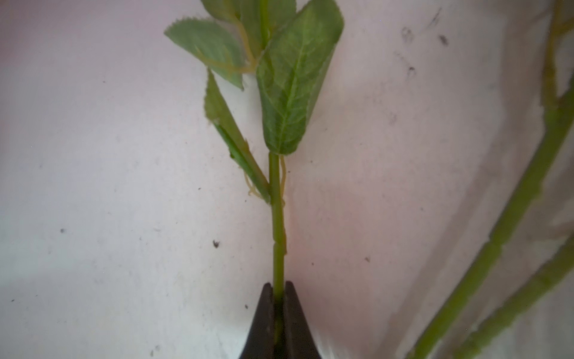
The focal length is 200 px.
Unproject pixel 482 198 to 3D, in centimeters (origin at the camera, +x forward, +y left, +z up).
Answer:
(7.9, -8.2, -0.7)

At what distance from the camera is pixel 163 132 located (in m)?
0.124

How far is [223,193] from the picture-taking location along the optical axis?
110 mm

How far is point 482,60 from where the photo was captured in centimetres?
8.2

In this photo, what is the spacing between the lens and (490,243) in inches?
3.04

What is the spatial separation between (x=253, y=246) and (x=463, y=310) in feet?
0.296

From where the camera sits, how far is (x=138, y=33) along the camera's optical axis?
13.7cm

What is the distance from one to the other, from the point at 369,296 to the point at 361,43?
10.9 cm

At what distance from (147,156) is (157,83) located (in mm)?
44

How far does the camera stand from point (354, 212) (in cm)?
9.2

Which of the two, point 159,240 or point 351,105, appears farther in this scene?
point 159,240

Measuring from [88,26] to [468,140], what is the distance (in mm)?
252

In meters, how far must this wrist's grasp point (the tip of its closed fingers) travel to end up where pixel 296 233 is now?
0.028

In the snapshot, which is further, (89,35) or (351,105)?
(89,35)

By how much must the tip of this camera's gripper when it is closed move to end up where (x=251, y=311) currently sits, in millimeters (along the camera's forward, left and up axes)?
(8, 11, -13)

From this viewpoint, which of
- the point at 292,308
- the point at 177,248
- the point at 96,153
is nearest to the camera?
the point at 292,308

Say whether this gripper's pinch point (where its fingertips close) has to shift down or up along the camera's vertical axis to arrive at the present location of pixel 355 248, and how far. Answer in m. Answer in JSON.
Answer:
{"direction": "up", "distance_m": 0.021}

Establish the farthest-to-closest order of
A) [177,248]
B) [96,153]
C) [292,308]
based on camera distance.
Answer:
[96,153]
[177,248]
[292,308]

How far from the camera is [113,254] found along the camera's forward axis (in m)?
0.129

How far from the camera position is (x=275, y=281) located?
3.66 inches

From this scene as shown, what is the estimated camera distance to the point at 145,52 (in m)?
0.133

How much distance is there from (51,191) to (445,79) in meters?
0.255

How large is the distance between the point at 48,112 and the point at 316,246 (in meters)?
0.224

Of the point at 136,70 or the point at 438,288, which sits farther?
the point at 136,70

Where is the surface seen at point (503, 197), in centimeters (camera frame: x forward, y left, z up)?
(7.7, -8.8, -0.7)

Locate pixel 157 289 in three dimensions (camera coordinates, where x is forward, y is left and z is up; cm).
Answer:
(11.8, 7.0, -6.1)

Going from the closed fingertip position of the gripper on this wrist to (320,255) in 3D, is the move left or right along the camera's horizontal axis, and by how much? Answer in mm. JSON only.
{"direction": "right", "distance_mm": 22}
